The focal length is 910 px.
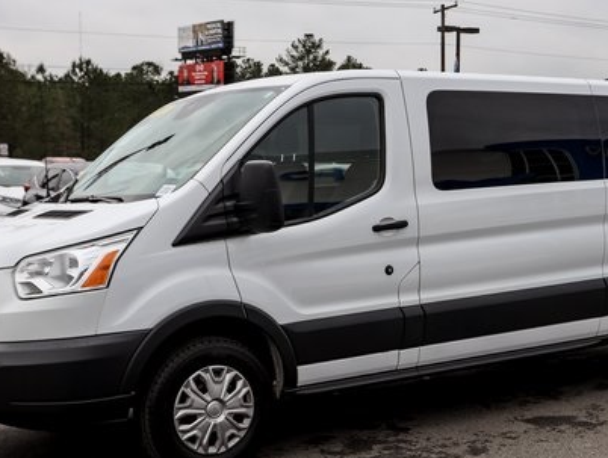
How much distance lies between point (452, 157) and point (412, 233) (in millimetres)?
556

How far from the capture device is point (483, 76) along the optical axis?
5.67 metres

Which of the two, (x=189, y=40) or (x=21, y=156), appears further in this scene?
(x=21, y=156)

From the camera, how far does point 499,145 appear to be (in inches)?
221

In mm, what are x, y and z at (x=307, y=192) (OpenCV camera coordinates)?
(21, -194, 4902)

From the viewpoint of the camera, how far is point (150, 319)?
4418mm

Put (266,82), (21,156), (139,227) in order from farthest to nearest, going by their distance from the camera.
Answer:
(21,156), (266,82), (139,227)

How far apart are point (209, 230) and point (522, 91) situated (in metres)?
2.38

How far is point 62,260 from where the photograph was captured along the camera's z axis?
4.33 metres

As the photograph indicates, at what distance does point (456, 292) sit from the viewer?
17.6 ft

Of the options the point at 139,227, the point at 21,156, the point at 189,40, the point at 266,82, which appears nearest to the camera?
the point at 139,227

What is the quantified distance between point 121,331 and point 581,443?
2.68 m

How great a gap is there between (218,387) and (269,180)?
1.08m

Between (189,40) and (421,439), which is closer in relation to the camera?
(421,439)

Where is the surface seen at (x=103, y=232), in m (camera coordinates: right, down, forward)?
(-0.95, 0.02, 4.37)

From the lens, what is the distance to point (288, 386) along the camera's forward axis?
16.0 feet

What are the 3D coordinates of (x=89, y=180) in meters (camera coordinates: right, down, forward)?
(-1.25, -0.28, 5.42)

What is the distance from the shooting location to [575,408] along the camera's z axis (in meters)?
5.91

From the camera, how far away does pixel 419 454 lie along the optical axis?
499cm

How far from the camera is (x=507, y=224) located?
5.58 metres

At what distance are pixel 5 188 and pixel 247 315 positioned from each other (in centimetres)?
1517

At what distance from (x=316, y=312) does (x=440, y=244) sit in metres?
0.90

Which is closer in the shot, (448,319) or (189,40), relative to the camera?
(448,319)
